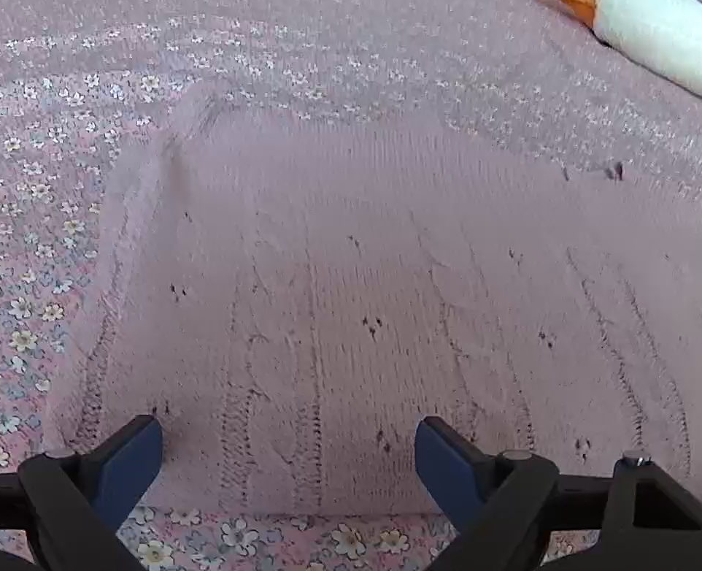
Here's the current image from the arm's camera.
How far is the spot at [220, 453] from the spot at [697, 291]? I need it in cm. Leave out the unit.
29.9
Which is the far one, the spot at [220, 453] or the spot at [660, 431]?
spot at [660, 431]
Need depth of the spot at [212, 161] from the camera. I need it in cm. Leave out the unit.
29.0
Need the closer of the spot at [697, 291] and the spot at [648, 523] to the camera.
spot at [648, 523]
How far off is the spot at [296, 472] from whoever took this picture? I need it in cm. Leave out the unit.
18.1
